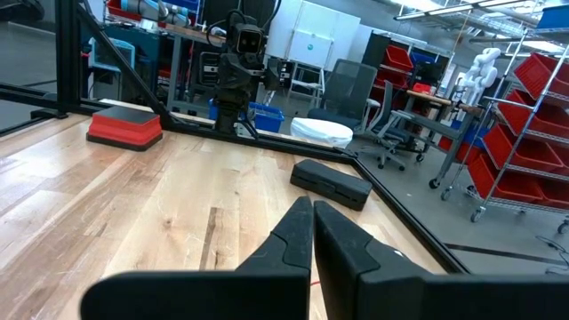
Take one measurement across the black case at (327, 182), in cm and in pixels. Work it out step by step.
Physical size ≈ 15.3 cm
Endpoints: (294, 169), (366, 198)
Apparent size = √((366 − 294)² + (198 − 169)²) = 78 px
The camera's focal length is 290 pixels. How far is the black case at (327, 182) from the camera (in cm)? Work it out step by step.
Depth = focal length × physical size ÷ apparent size = 290 × 15.3 ÷ 78 = 56.9 cm
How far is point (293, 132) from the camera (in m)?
1.95
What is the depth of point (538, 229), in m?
2.94
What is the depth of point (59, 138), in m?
0.53
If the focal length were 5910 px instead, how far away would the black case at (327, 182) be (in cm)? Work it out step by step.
Depth = focal length × physical size ÷ apparent size = 5910 × 15.3 ÷ 78 = 1159.3 cm
